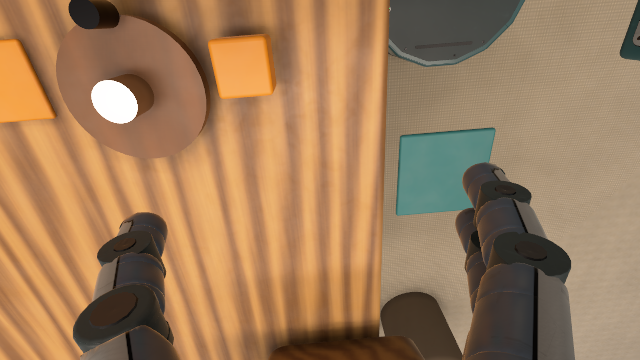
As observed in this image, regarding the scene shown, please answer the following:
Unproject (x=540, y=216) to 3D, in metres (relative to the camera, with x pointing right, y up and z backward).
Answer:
(1.194, -0.198, -1.651)

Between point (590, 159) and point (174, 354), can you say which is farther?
point (590, 159)

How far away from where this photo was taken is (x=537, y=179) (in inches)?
60.65

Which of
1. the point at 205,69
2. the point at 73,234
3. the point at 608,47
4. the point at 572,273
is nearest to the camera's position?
the point at 205,69

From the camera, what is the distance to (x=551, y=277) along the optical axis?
0.202 ft

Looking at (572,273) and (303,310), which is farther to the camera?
(572,273)

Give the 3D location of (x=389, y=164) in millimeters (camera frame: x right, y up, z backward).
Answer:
(333, 74, -1460)

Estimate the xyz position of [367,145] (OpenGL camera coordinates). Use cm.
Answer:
(6.5, 4.7, -41.9)

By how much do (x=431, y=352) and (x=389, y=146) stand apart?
105.8cm

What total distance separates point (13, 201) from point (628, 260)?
8.957 ft

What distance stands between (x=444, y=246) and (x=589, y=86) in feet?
3.26

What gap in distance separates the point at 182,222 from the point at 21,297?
1.087 feet

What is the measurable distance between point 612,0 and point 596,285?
1.67 meters

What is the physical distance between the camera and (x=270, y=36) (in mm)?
351

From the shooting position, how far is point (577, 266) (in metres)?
1.84

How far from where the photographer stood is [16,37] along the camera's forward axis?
33.9 cm

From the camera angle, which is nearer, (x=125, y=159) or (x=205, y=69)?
(x=205, y=69)

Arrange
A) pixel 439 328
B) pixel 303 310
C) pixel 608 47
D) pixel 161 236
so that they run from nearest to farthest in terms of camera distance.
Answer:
pixel 161 236 → pixel 303 310 → pixel 608 47 → pixel 439 328

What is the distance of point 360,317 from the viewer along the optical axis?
583 mm

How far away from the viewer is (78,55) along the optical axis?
326mm

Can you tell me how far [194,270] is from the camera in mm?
508

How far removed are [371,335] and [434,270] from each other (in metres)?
1.34

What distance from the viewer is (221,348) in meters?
0.61
